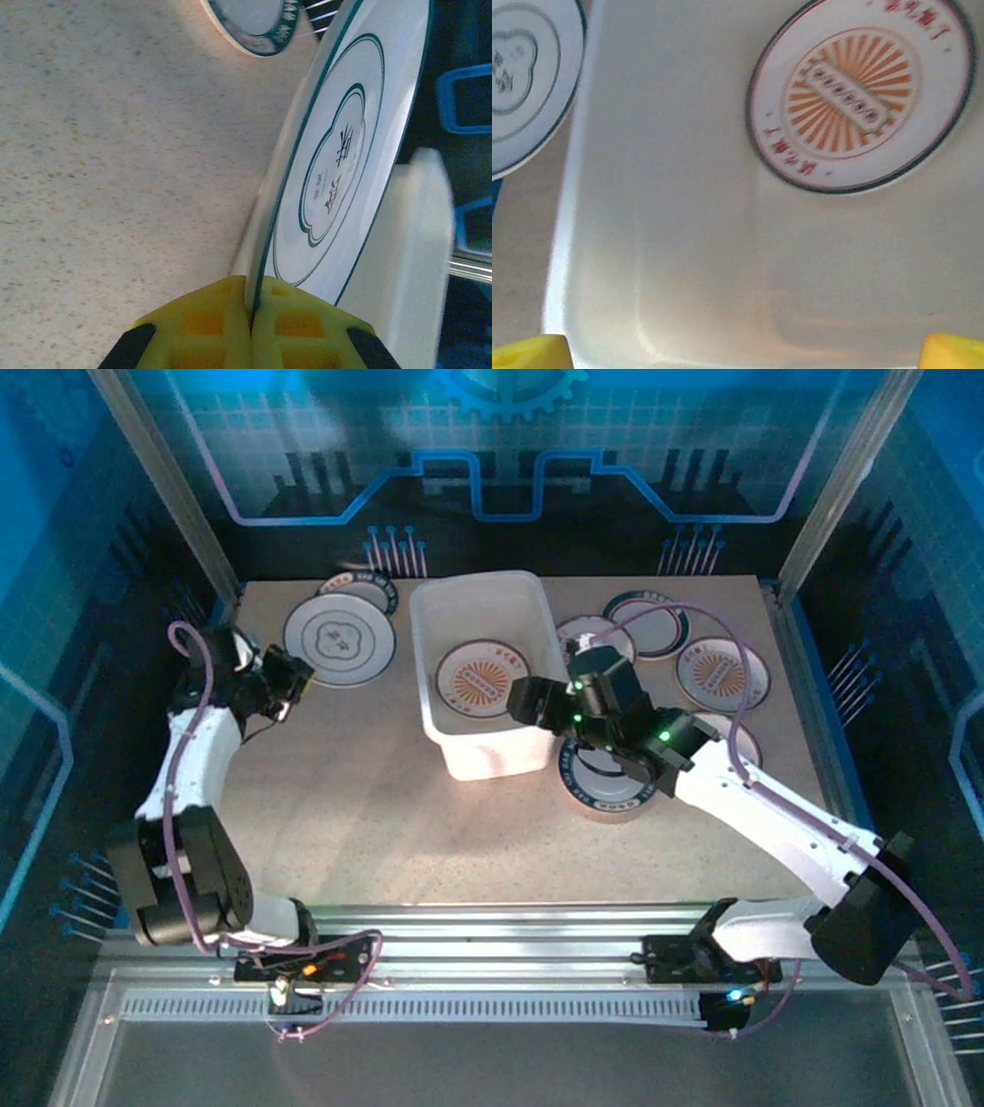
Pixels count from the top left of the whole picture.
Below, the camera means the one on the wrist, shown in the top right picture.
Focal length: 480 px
Work out how far the gripper fingertips are from the orange plate seen at (862,83).
(A) 0.44 meters
(B) 0.31 meters
-> B
